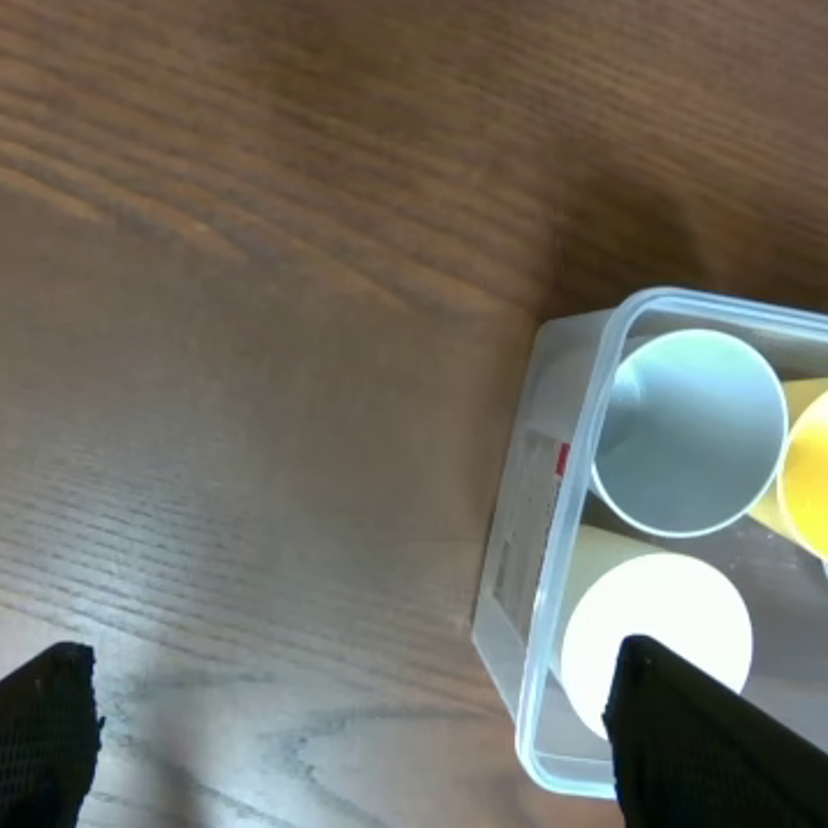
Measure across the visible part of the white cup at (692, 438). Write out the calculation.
Real span ≈ 7.7 cm
Endpoints: (670, 538), (717, 332)
Apparent span = √((717 − 670)² + (538 − 332)²) = 211 px
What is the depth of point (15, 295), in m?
0.321
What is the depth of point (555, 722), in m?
0.280
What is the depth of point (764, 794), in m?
0.062
